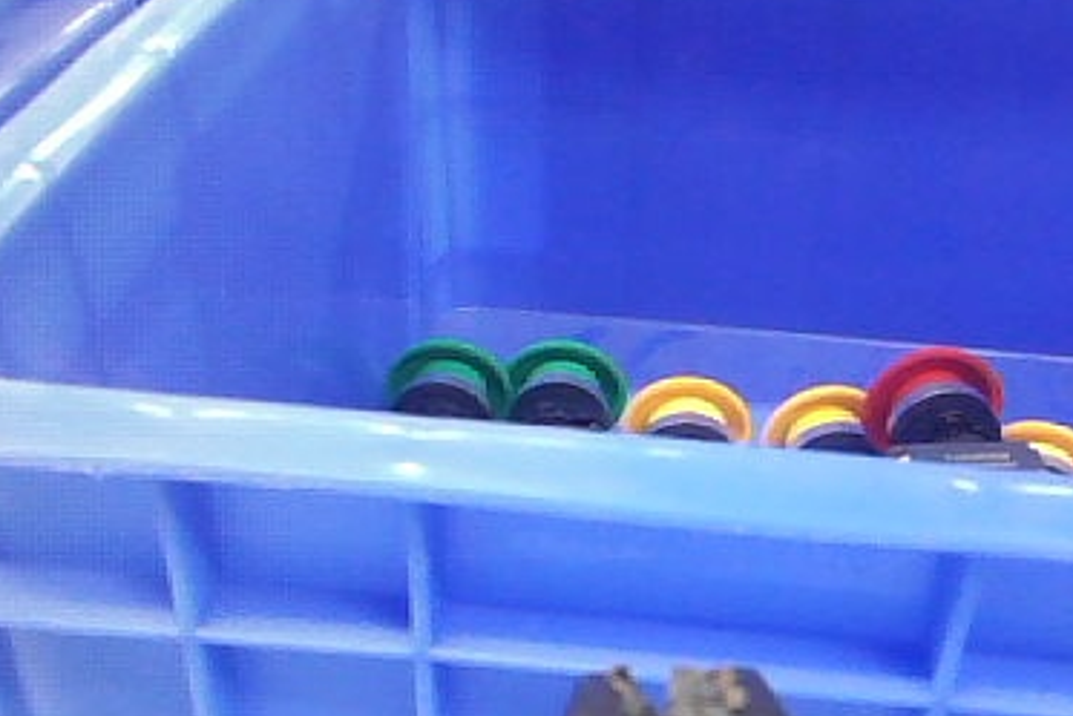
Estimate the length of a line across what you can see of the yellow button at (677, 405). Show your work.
Real span ≈ 3.4 cm
Endpoints: (630, 401), (748, 412)
Apparent span = √((748 − 630)² + (412 − 401)²) = 119 px
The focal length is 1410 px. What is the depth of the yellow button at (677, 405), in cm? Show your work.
Distance = focal length × real span / apparent span = 1410 × 3.4 / 119 = 40.3 cm
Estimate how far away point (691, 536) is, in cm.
16.5
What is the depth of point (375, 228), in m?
0.408
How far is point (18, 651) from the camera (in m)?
0.187
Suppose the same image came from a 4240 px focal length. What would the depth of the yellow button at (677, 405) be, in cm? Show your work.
Distance = focal length × real span / apparent span = 4240 × 3.4 / 119 = 121.1 cm
